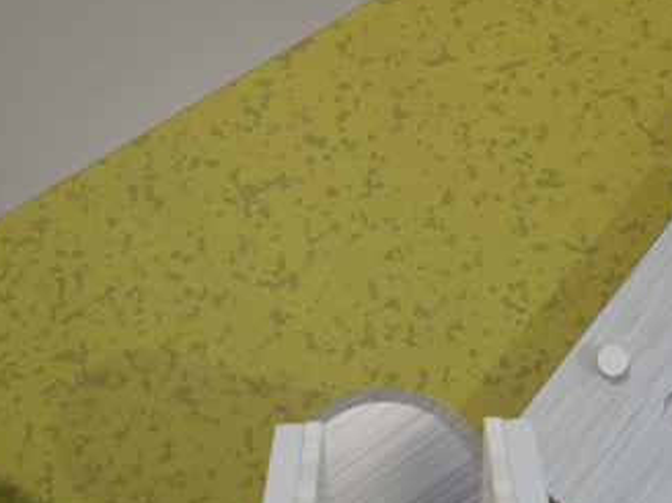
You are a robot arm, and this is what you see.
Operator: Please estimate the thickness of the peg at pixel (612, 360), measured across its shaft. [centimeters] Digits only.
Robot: 1.0
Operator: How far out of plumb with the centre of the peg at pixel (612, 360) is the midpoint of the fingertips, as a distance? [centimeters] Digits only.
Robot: 7.5
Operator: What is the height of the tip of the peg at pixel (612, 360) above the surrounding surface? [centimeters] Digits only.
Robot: 0.9
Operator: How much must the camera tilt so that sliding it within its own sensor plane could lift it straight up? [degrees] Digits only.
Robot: 75
